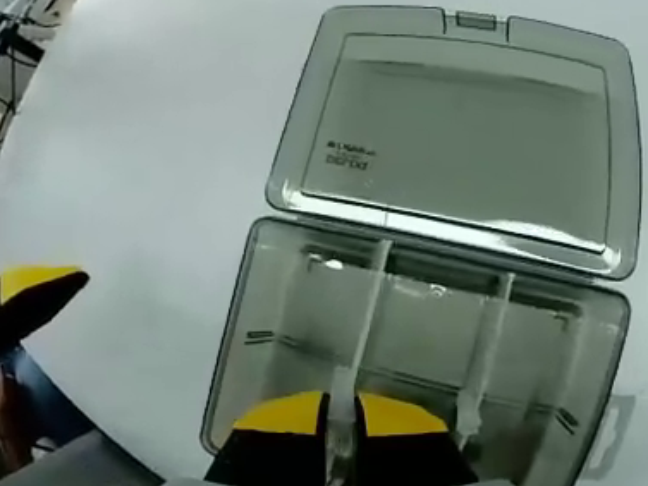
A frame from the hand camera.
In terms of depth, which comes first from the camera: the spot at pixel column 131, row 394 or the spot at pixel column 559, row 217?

spot at pixel column 559, row 217

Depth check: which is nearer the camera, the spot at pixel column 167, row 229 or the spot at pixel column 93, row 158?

spot at pixel column 167, row 229

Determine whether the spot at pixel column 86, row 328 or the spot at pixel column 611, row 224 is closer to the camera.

spot at pixel column 611, row 224

